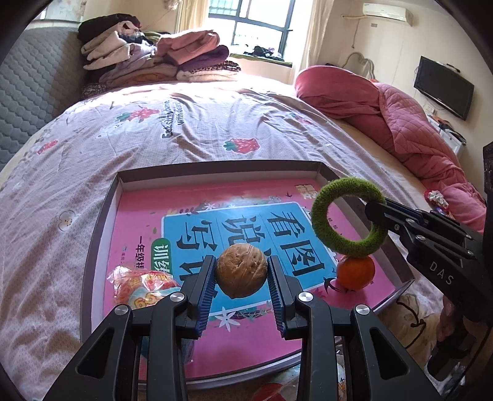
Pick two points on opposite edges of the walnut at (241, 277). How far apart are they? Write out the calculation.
Real span ≈ 3.3 cm
Endpoints: (241, 243), (241, 297)
Apparent span = 297 - 243 = 54 px
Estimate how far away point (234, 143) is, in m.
0.344
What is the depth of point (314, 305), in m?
0.071
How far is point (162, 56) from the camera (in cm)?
77.4
